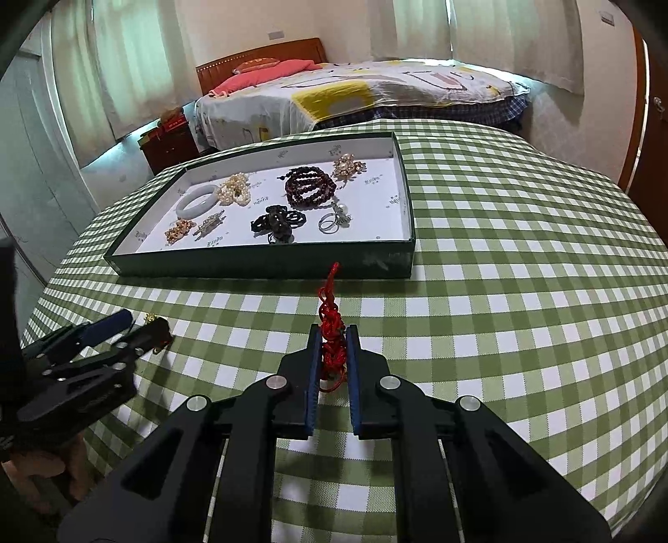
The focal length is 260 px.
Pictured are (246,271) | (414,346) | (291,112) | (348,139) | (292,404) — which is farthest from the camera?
(291,112)

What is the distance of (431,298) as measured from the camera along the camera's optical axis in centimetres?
16.1

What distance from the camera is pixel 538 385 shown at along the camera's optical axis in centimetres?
10.4

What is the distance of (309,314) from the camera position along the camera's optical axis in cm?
16.9

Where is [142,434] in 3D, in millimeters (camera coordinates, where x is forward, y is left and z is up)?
(113, 133, -114)

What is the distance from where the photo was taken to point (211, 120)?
4.312 ft

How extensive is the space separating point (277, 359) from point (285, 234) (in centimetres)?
10.7

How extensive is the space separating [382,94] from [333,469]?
30.14 inches

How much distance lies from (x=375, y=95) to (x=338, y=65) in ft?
6.596

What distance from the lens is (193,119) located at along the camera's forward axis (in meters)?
1.828

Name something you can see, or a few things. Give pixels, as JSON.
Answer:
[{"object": "similar limp red knotted cord", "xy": [332, 334]}]

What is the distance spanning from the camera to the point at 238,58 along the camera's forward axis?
172.8cm

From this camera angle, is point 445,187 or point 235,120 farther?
point 235,120

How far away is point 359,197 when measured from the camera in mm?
251

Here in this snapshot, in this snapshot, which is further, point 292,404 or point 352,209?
point 352,209

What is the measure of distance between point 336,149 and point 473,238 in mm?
211

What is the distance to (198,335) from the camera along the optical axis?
168 mm

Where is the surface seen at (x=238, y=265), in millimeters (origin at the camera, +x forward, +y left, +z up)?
(186, 73, 3)
